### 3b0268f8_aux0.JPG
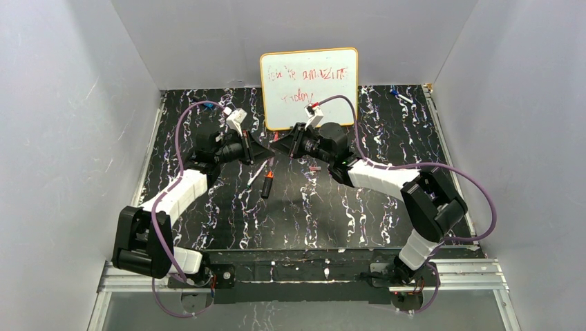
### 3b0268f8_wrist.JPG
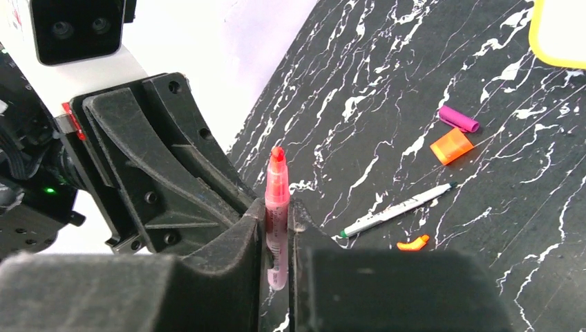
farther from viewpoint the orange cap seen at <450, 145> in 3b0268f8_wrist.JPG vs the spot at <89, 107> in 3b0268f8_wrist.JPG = The orange cap seen at <450, 145> in 3b0268f8_wrist.JPG.
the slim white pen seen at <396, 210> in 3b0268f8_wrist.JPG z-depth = 31 centimetres.
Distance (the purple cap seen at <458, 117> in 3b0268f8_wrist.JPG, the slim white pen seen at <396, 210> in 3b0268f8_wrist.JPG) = 11 centimetres.
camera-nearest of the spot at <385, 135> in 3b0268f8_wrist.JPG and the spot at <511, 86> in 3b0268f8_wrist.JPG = The spot at <511, 86> in 3b0268f8_wrist.JPG.
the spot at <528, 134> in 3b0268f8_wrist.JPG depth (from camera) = 25 centimetres.
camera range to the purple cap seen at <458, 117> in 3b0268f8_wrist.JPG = 29 centimetres.
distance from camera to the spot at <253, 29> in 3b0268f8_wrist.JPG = 60 centimetres.
